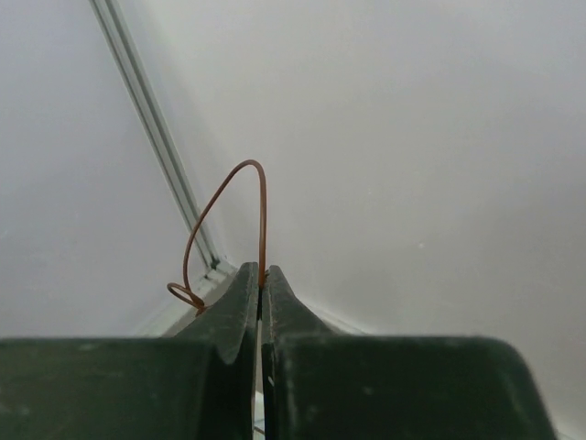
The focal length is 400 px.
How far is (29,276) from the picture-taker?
0.613 metres

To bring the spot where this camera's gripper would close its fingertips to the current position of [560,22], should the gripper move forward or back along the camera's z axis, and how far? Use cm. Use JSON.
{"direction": "forward", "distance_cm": 14.3}

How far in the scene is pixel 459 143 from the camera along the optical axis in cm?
38.9

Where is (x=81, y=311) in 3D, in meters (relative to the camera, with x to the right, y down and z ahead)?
(-0.391, 0.168, 0.701)

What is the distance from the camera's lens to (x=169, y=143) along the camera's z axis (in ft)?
2.361

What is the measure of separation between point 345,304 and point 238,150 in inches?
12.21

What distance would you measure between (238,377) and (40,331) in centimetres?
76.2

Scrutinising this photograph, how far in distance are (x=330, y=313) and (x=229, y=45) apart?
1.550 feet

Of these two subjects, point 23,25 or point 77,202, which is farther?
point 77,202

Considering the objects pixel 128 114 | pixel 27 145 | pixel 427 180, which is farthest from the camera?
pixel 128 114

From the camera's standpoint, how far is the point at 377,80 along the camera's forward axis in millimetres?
404

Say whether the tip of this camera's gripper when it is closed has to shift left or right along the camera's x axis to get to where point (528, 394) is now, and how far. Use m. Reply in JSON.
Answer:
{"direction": "right", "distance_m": 0.032}

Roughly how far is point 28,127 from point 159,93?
209 millimetres

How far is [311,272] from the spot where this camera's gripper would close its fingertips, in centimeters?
54.0

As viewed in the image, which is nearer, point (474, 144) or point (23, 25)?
point (474, 144)

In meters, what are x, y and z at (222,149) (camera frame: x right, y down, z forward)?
(-0.115, -0.114, 0.641)

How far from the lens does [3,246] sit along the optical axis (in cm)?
56.9

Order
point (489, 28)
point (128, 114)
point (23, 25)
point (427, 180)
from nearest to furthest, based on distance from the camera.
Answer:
point (489, 28) → point (427, 180) → point (23, 25) → point (128, 114)

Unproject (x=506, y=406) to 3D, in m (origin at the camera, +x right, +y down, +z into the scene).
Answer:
(0.017, 0.014, 0.031)

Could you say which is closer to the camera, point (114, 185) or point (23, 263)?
point (23, 263)

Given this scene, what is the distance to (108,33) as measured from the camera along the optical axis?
1.974ft

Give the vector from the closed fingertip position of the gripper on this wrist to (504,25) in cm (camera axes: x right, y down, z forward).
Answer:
(17.4, -16.9, 16.4)

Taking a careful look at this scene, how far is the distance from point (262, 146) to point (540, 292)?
1.253 feet

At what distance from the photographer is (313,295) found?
2.375 ft

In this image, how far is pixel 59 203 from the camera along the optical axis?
618 mm

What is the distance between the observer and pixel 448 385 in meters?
0.032

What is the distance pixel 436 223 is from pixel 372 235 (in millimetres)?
97
